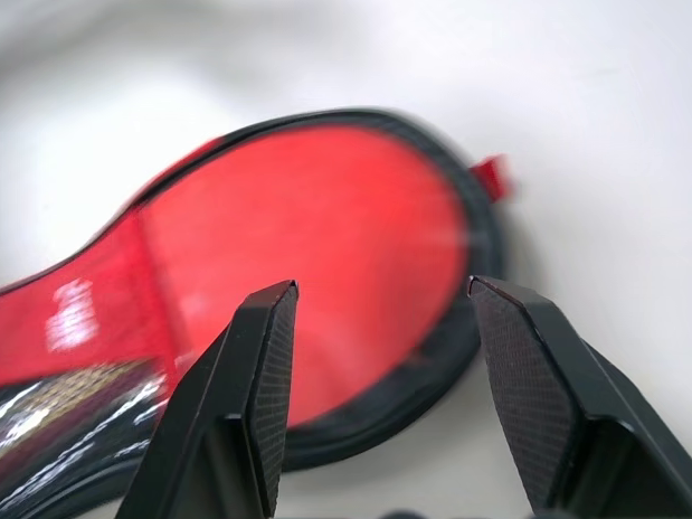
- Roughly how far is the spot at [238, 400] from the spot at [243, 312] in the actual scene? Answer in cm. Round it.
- about 2 centimetres
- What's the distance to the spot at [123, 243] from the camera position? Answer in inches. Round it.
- about 9 inches
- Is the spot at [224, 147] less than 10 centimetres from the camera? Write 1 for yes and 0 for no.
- 0
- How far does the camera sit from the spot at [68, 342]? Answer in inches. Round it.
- about 8 inches
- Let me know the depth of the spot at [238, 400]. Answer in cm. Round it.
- about 6 centimetres
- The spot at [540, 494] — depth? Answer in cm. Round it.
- about 7 centimetres
